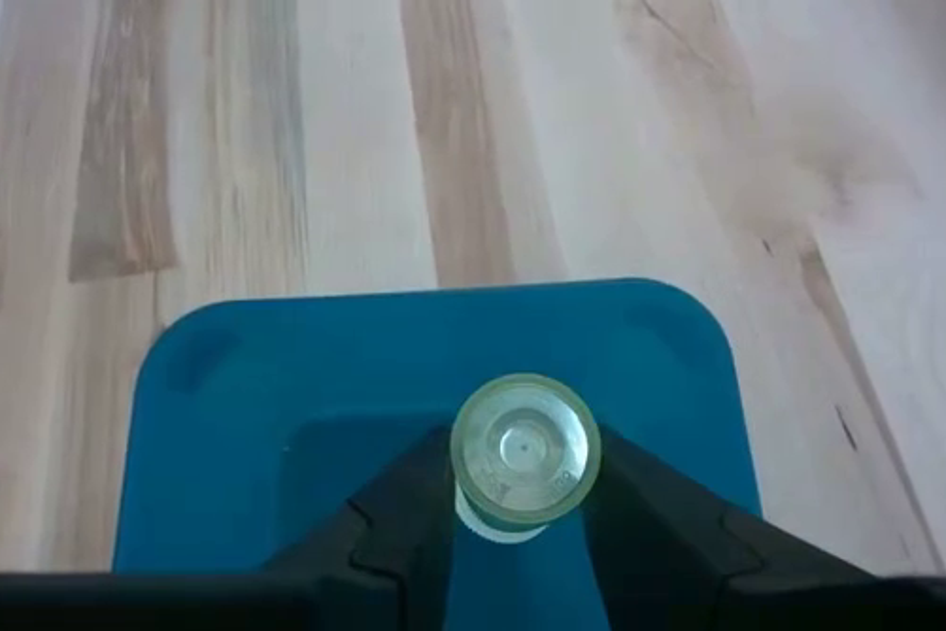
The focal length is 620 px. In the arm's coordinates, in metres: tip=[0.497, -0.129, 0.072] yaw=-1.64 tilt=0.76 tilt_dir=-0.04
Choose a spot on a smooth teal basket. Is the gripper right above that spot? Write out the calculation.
Smooth teal basket: pixel (231, 416)
Going straight down, the gripper lands at: (520, 448)
Offset right in the image ≈ -0.073 m
Offset up in the image ≈ 0.020 m
Image right, in the arm's axes = (cos(yaw), sin(yaw)) = (cos(-1.64), sin(-1.64)) = (-0.069, -0.998)
Image up, in the arm's axes = (-sin(yaw), cos(yaw)) = (0.998, -0.069)
Move = offset right · image right + offset up · image up = -0.073 · (-0.069, -0.998) + 0.020 · (0.998, -0.069) = (0.025, 0.071) m
New position = tip + move = (0.497, -0.129) + (0.025, 0.071) = (0.522, -0.058) m
Length of the move = √(0.025² + 0.071²) = 0.075 m
Lined up (within 0.02 m)? 0.075 ≥ 0.02, so no
